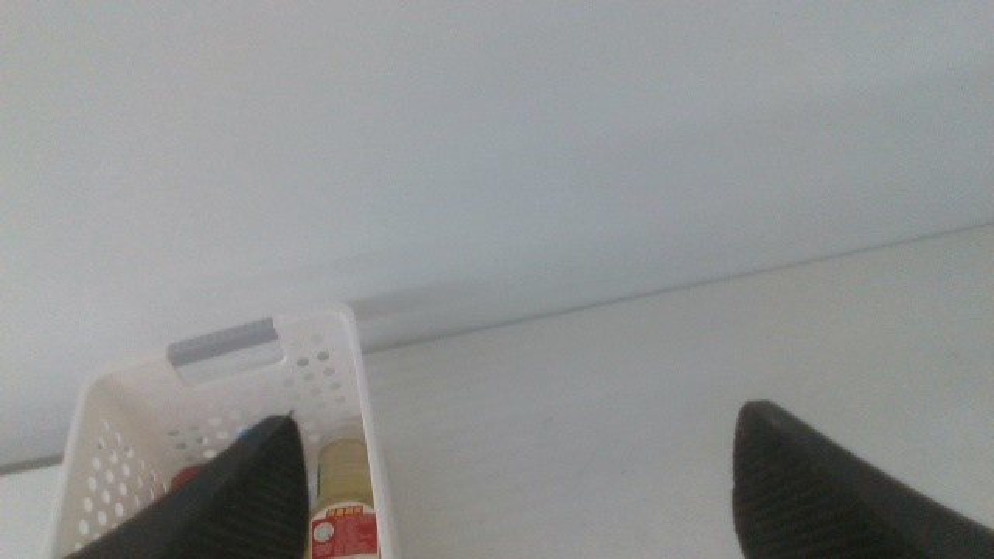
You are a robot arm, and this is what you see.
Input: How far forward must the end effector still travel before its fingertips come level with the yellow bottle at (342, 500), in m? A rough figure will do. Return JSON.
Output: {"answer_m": 0.30}
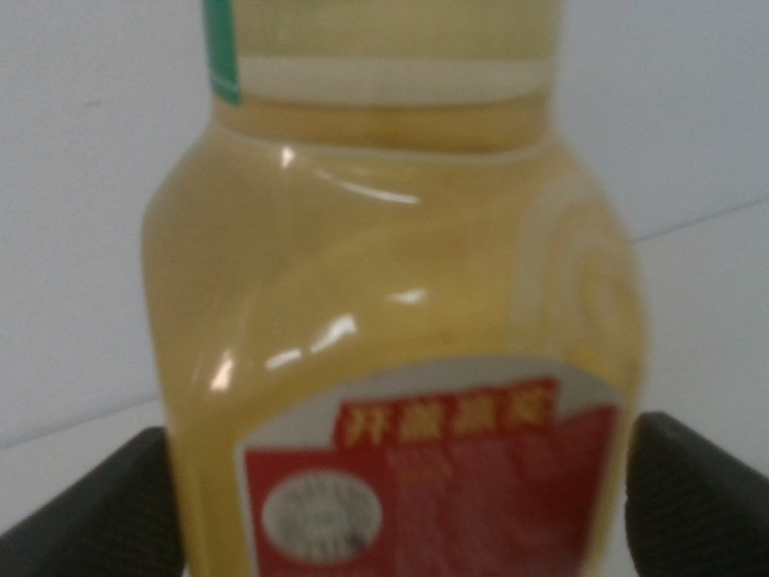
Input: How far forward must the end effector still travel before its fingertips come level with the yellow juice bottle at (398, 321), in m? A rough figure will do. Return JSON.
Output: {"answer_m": 0.17}
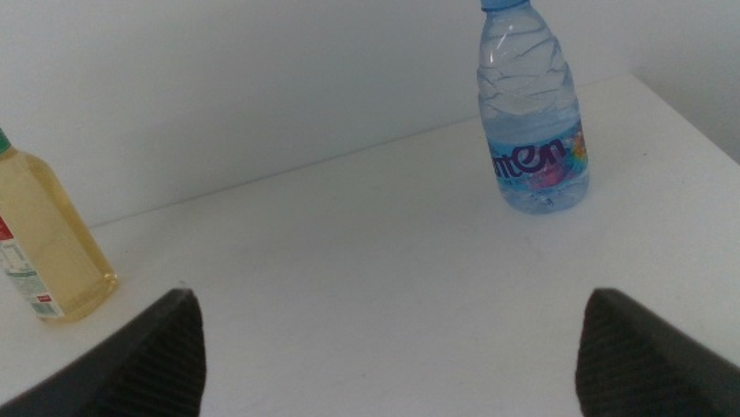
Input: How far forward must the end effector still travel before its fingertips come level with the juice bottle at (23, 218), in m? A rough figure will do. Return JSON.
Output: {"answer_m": 0.33}
